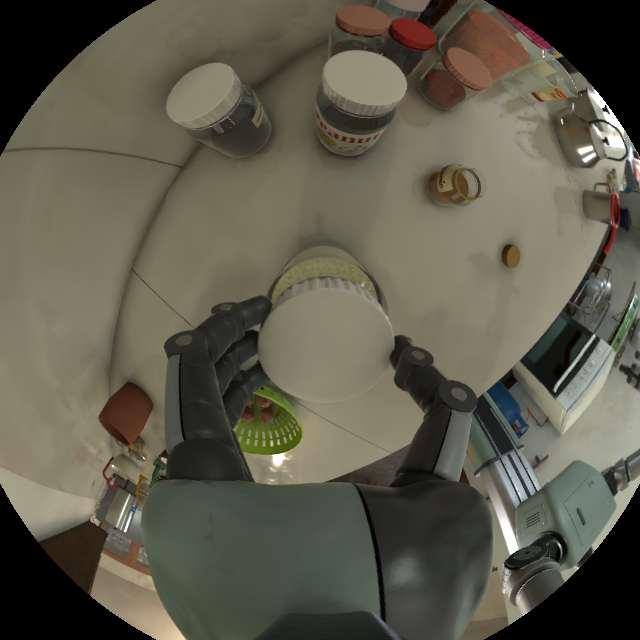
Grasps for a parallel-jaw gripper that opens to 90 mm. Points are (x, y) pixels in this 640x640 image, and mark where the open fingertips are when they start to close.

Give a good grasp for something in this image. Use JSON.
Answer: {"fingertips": [[505, 272], [512, 238]]}

